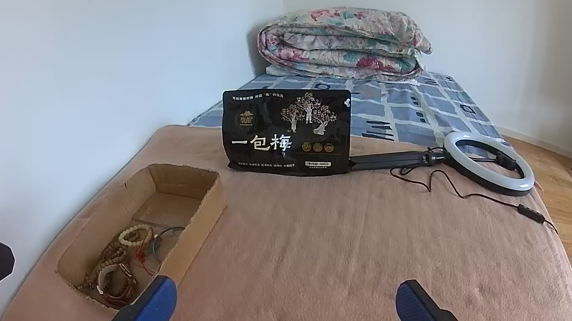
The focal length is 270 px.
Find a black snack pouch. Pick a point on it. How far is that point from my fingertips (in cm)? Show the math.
Where the fingertips would meet: at (285, 273), depth ≈ 12.9 cm
Black snack pouch: at (287, 131), depth ≈ 47.0 cm
Forward = object depth - fingertip depth = 47.0 - 12.9 = 34.1 cm
Right of the fingertips ≈ 0.5 cm
Down from the fingertips ≈ -16.1 cm
Straight-line distance = √(forward² + right² + down²) = √(34.1² + 0.5² + (-16.1)²) = 37.7 cm
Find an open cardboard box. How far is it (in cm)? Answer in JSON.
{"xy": [203, 215], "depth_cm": 35.5}
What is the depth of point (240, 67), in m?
1.022
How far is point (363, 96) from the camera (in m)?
0.862
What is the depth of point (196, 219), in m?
0.335
